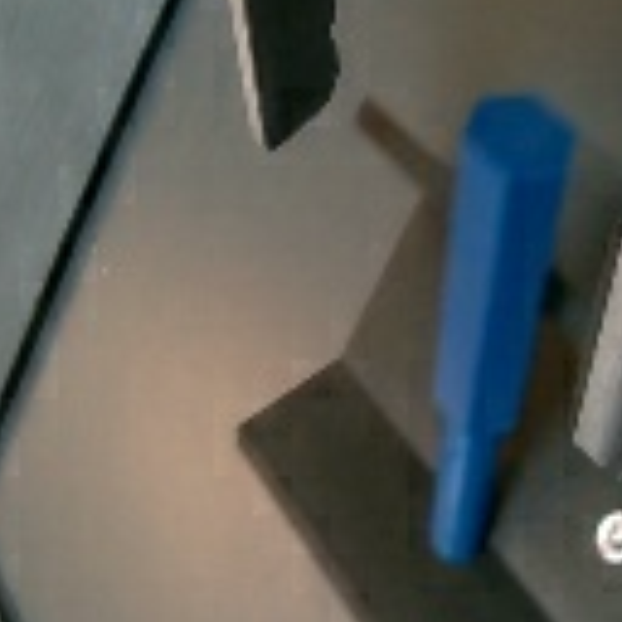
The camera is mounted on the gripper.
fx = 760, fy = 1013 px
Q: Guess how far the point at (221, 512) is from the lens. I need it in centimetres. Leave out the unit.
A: 28.2
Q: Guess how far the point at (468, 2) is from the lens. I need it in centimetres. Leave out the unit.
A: 24.8
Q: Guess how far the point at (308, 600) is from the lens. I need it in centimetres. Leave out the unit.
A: 25.3
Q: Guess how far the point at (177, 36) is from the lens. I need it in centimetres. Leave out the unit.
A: 33.3
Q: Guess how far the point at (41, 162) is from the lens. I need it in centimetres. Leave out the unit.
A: 34.5
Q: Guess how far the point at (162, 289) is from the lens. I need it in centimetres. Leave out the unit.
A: 31.8
